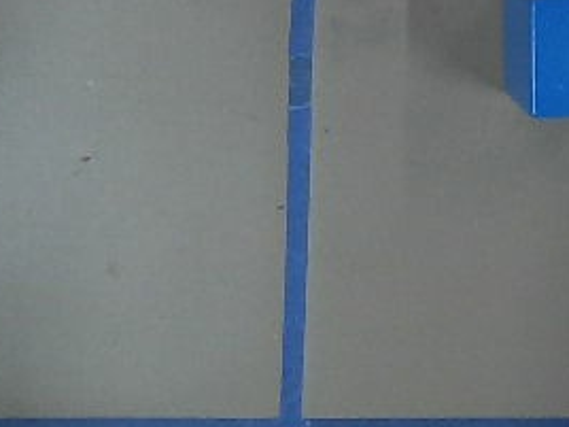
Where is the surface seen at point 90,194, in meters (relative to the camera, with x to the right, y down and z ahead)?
(-0.086, -0.009, 0.447)

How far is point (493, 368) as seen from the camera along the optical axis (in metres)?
0.47

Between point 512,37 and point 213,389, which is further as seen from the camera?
point 213,389

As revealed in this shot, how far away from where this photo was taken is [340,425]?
1.586 ft

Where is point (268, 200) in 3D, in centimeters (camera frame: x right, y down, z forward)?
(-0.7, -0.6, 44.8)

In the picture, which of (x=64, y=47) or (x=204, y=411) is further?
(x=204, y=411)

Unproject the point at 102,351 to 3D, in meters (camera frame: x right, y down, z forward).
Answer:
(-0.083, 0.063, 0.471)

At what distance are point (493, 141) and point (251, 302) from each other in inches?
5.26

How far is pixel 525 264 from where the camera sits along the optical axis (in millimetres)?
457

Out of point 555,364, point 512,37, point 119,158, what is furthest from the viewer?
point 555,364

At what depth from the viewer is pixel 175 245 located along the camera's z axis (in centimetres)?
45.5

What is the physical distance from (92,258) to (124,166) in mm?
45

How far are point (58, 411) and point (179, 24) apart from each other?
7.52 inches

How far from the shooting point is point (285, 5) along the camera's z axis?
41.9cm

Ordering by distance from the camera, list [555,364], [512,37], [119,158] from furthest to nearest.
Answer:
[555,364], [119,158], [512,37]

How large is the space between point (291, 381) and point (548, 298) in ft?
0.42

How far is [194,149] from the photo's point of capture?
1.445 ft

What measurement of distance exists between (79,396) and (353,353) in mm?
129

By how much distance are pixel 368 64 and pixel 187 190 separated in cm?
9.8

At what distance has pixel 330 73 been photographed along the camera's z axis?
0.43 meters

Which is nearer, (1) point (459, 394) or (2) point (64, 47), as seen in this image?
(2) point (64, 47)

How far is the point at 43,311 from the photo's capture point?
0.47 m

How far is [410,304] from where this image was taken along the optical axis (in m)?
0.46
